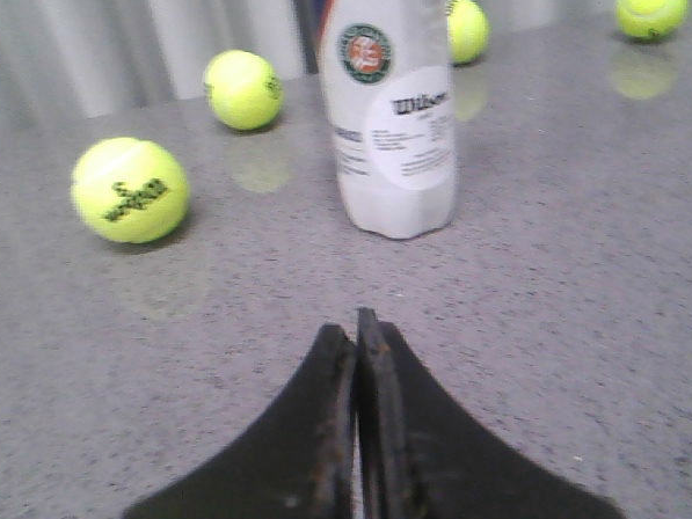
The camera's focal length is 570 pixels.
Quick one: depth of the spot at (224, 270)? A rough figure will do.

Around 0.35 m.

Along the viewing direction, how far away is the spot at (35, 236)? A rough figure will do.

Around 0.41 m.

Does the spot at (336, 416) lie beyond 0.046 m of the camera?

Yes.

For this image, determine the depth of the spot at (435, 6). A rough figure will do.

Around 0.27 m.

What distance is the spot at (399, 115) from the camera at? A rough figure will do.

Around 0.30 m.

How far into the scene is the spot at (638, 57), counting from the camera? A rough figure will do.

Around 0.56 m.

How far from the camera would you say the spot at (435, 45) is? A rough figure will do.

Around 0.28 m.

